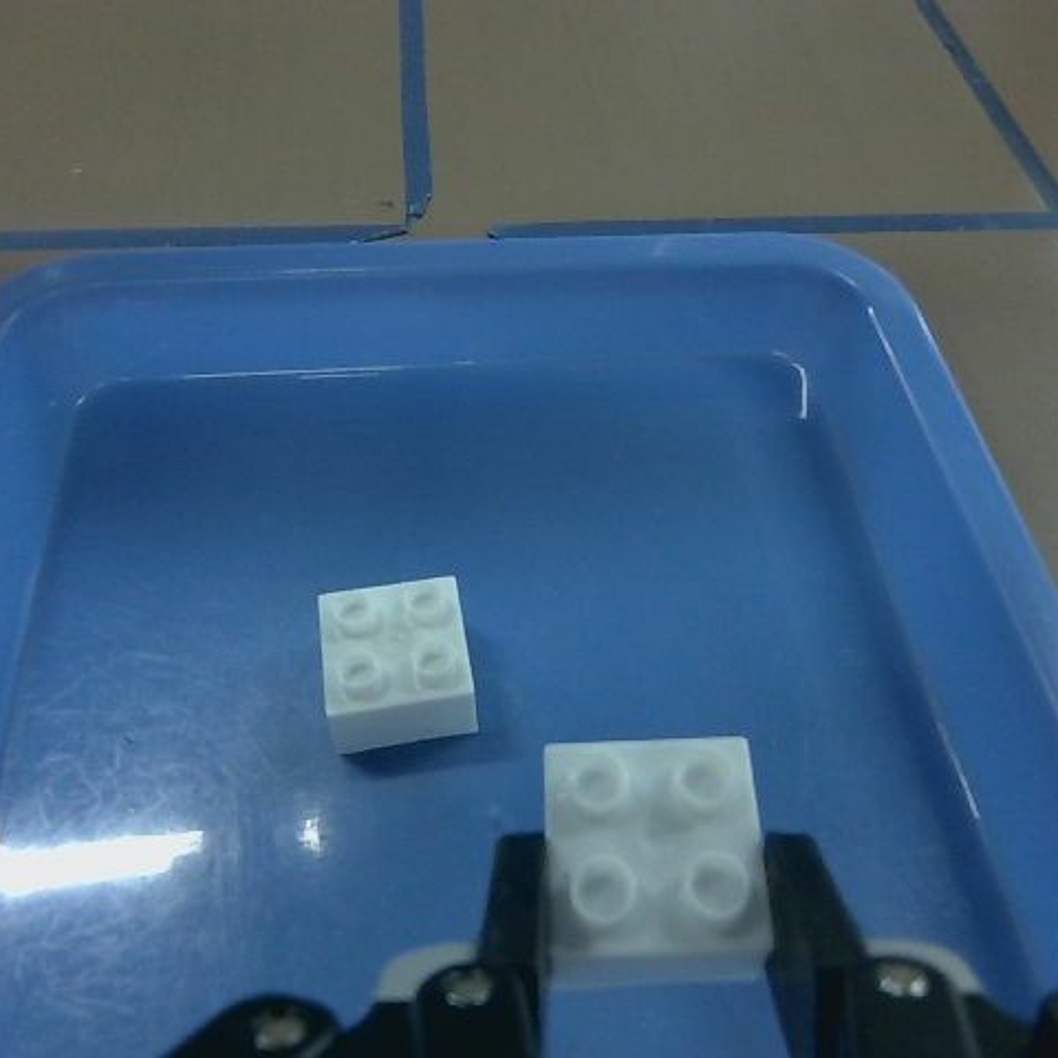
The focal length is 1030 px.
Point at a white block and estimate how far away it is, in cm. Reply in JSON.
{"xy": [655, 880], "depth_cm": 15.1}
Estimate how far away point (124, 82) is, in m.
0.400
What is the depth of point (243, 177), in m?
0.367
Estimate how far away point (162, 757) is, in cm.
23.1
